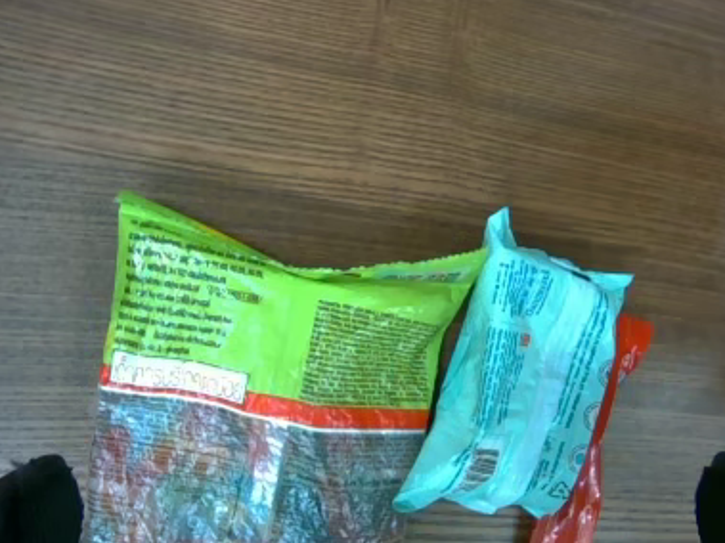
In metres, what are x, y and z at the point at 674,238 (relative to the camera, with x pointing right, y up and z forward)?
(0.155, 0.017, 0.301)

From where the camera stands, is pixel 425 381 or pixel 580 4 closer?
pixel 425 381

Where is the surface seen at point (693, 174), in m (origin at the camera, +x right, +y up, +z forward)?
(0.166, 0.048, 0.302)

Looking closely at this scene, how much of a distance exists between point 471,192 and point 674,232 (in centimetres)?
11.0

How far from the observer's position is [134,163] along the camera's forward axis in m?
0.246

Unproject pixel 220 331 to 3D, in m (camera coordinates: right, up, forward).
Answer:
(-0.051, -0.022, 0.229)

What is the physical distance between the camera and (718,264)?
308 mm

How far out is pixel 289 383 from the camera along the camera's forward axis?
9.16 inches

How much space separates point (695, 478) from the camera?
1.020 ft

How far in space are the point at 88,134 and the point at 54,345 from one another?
0.267ft

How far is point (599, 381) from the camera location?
25.3cm

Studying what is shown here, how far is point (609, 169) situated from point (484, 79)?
75mm

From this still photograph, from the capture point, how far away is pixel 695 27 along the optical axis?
298 mm

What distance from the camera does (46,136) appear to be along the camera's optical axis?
23.8 cm

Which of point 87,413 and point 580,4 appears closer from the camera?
point 87,413

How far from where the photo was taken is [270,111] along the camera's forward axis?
0.256 meters

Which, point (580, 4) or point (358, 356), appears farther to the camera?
point (580, 4)

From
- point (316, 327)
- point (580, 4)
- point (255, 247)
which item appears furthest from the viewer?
point (580, 4)

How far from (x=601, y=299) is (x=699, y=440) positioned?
0.122 metres

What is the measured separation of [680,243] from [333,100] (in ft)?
0.606

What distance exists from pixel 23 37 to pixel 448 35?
0.168m

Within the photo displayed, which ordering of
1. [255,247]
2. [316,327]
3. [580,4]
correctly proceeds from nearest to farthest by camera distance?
[316,327]
[255,247]
[580,4]

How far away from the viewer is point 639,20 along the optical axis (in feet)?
0.956
